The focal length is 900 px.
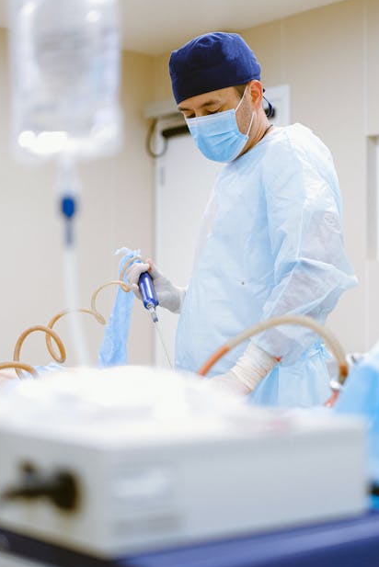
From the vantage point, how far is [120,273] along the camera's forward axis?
235 cm

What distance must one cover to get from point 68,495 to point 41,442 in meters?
0.04

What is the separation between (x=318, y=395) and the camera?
5.99 feet

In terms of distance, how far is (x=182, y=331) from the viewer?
1968 mm

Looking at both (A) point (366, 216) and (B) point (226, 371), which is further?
(A) point (366, 216)

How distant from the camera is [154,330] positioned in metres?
4.97

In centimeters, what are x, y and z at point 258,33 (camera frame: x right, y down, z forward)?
(34, -123, 440)

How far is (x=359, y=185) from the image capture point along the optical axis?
391 cm

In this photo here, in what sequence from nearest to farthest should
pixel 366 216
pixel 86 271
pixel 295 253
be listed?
pixel 295 253 → pixel 366 216 → pixel 86 271

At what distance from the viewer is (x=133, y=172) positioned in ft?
16.2

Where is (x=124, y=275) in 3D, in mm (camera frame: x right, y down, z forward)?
(-169, -22, 2344)

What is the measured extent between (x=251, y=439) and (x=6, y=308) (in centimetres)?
391

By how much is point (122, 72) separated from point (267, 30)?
2.97 ft

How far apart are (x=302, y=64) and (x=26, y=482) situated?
378cm

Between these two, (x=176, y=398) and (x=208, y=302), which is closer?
(x=176, y=398)

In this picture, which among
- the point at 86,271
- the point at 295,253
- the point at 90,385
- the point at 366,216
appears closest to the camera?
the point at 90,385

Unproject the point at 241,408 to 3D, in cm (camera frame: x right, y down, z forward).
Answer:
(4, 10, 74)

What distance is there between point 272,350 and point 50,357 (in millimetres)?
3062

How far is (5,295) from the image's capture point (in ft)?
14.6

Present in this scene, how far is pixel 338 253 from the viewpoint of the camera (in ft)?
5.61

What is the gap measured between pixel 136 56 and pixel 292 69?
1.10m

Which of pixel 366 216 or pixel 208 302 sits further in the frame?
pixel 366 216

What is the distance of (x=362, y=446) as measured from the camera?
28.1 inches
